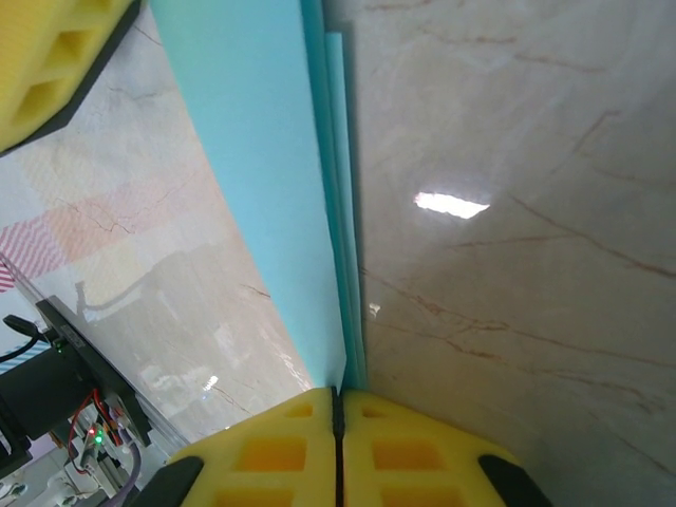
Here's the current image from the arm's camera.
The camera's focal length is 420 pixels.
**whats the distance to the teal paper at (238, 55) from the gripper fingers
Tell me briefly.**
The gap from the gripper tips to the teal paper at (238, 55) is around 0.074 m.

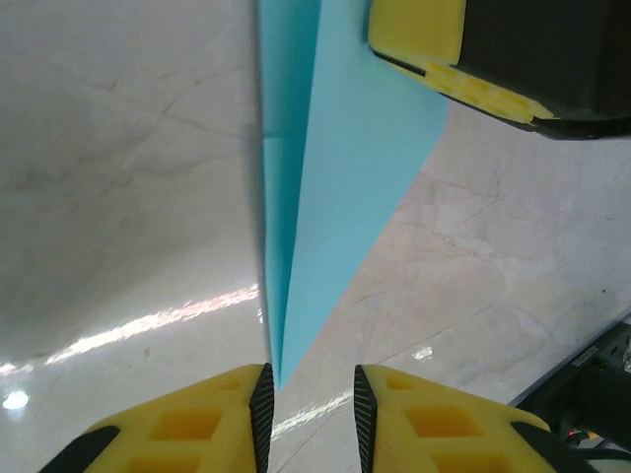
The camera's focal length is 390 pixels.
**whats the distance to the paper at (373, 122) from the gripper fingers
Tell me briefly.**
The gap from the gripper tips to the paper at (373, 122) is around 0.108 m.

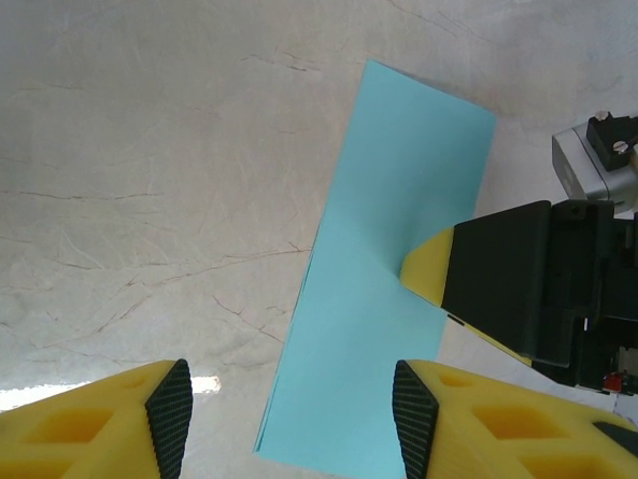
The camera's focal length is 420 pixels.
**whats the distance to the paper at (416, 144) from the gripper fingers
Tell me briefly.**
The gap from the gripper tips to the paper at (416, 144) is around 0.176 m.

